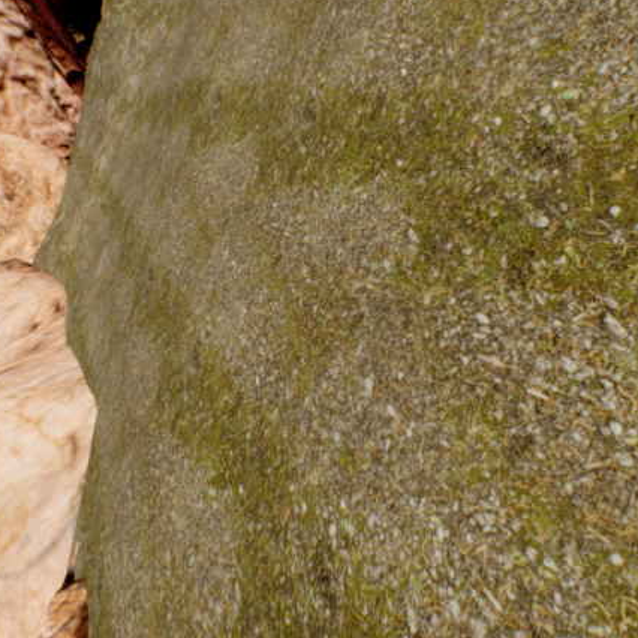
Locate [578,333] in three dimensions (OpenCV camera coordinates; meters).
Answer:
(1.36, 0.06, 2.53)

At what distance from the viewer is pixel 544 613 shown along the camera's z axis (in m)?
2.38

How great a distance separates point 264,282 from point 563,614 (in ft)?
11.8

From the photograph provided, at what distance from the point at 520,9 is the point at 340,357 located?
288 centimetres

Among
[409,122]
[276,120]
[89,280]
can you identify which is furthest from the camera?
[89,280]

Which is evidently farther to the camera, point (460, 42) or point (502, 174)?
point (460, 42)

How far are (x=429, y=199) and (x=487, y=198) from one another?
1.62 feet

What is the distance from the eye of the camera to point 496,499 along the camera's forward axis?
262cm

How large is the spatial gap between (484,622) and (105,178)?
17413mm

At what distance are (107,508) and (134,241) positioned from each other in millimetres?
5406

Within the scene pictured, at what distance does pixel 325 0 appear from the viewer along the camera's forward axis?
552 centimetres

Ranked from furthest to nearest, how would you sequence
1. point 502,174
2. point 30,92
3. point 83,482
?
point 30,92 > point 83,482 > point 502,174

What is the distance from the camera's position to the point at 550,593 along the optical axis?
2.38m

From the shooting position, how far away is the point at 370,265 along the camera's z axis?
12.4 feet

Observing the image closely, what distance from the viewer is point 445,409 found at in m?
2.98

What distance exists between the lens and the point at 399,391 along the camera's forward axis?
3.28 m

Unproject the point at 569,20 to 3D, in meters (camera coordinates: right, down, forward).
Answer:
(1.64, -1.96, 2.94)

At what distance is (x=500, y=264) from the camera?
2947mm

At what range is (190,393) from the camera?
18.2ft

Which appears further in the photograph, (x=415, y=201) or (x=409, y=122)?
(x=409, y=122)

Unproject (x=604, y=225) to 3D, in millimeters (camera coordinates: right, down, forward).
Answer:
(1528, -513, 2534)

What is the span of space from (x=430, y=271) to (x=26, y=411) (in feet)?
31.0

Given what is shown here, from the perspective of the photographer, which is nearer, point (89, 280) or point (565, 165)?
point (565, 165)
